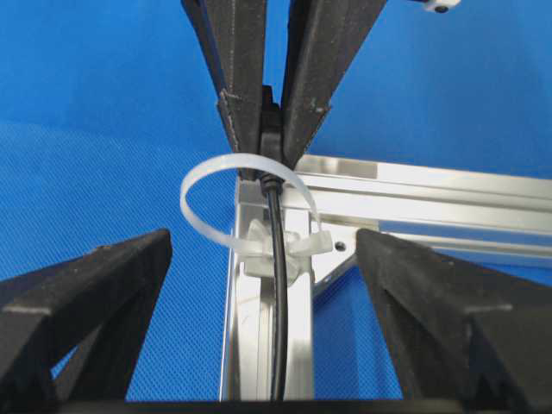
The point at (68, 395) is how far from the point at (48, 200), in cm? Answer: Around 14.3 cm.
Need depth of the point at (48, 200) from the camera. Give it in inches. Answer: Around 9.5 in.
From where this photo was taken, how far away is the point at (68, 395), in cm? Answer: Around 11.7 cm.
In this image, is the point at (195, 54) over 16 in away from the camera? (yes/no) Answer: No.
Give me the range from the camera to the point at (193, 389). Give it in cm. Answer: Around 20.5 cm.
